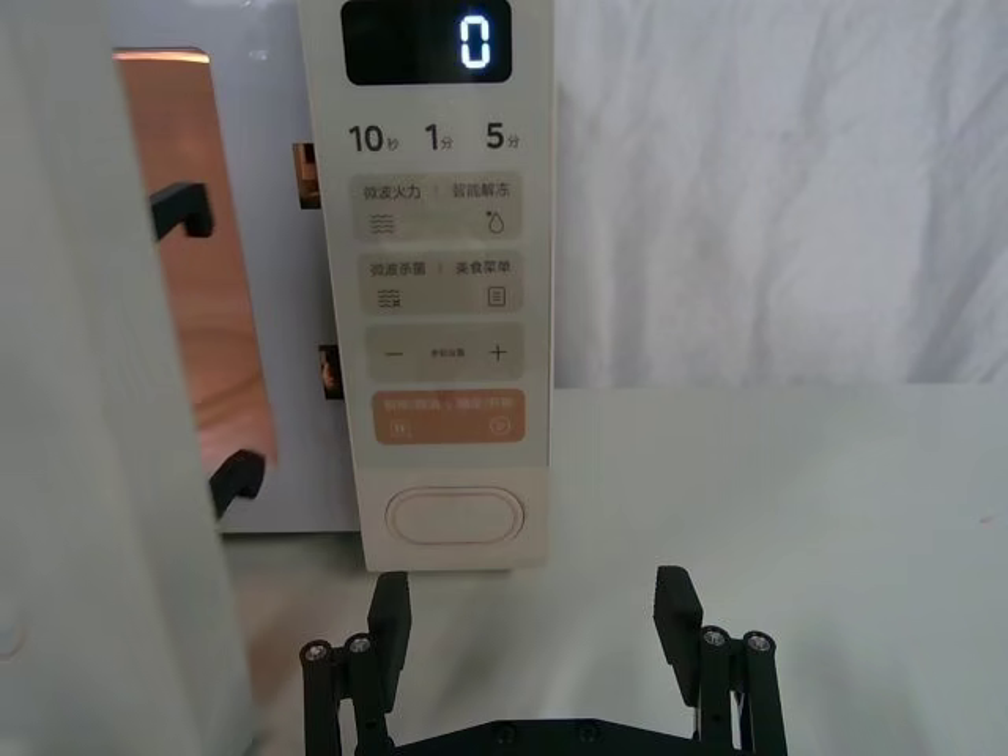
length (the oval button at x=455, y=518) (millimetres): 58
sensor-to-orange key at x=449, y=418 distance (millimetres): 244
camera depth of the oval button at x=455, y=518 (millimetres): 262
